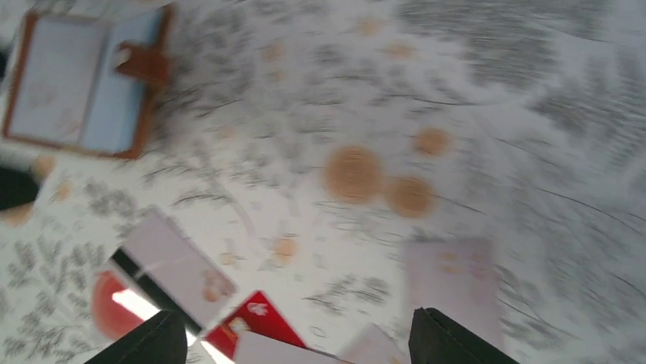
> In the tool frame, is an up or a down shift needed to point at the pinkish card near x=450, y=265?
down
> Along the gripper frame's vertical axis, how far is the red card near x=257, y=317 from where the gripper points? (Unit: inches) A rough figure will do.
down by 4 in
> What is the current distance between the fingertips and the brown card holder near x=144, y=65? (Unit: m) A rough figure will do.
0.18 m
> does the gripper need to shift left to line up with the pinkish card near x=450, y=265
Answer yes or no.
no
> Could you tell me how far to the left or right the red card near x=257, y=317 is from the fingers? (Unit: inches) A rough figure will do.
left by 1 in
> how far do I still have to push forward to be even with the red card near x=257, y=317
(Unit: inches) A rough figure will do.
4 in
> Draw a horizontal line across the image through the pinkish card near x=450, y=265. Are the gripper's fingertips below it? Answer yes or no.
yes
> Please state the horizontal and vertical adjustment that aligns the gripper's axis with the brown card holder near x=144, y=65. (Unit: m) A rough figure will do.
left by 0.09 m, up by 0.05 m
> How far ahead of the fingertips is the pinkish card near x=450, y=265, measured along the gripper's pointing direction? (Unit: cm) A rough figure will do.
12 cm
